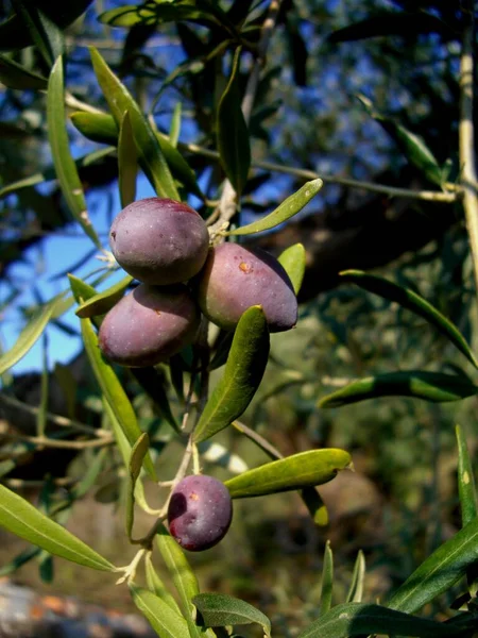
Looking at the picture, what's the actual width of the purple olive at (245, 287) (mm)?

17 millimetres

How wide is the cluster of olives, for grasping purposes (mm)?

38 millimetres

